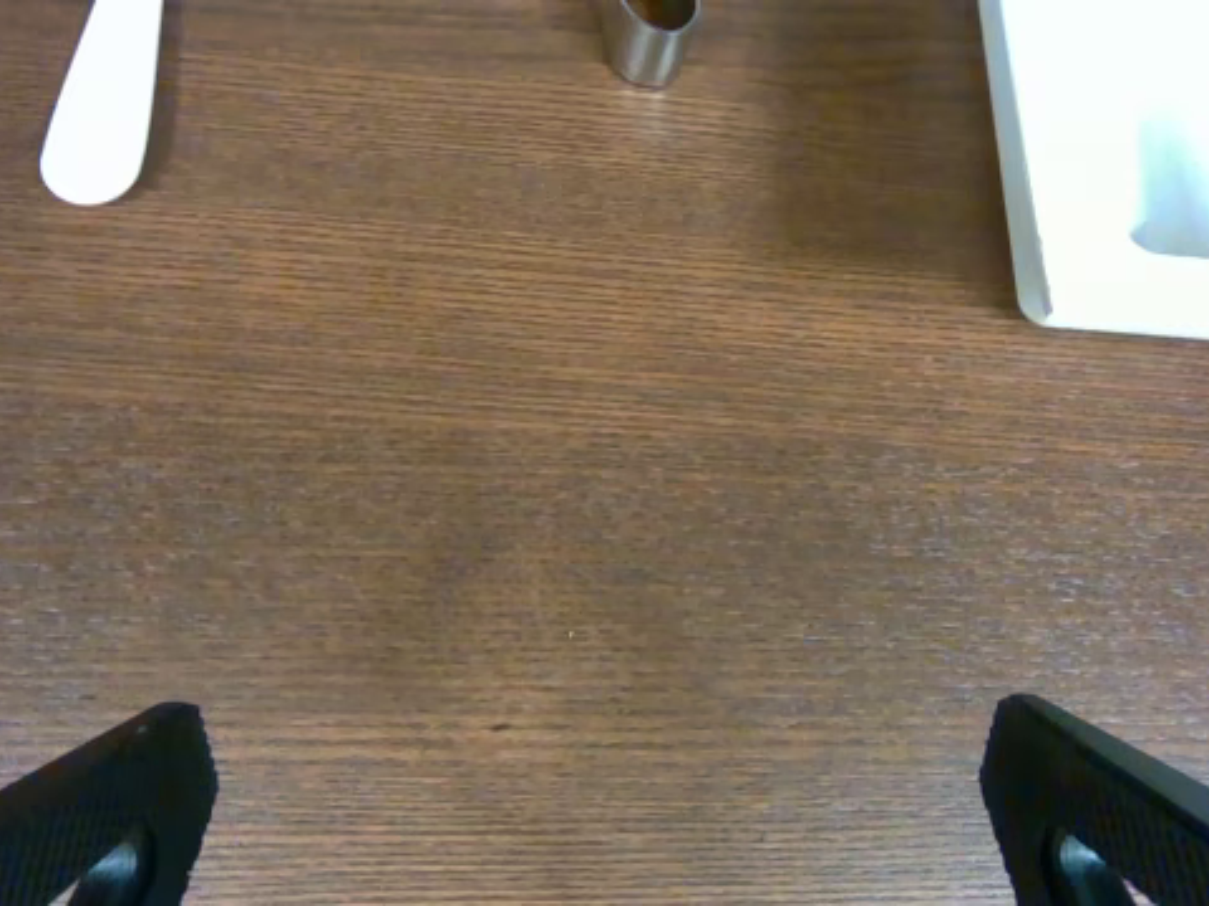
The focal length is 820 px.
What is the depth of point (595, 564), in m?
0.177
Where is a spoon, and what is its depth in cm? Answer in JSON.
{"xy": [94, 142], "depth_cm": 19.2}
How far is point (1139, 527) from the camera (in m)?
0.190
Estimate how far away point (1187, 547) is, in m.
0.189
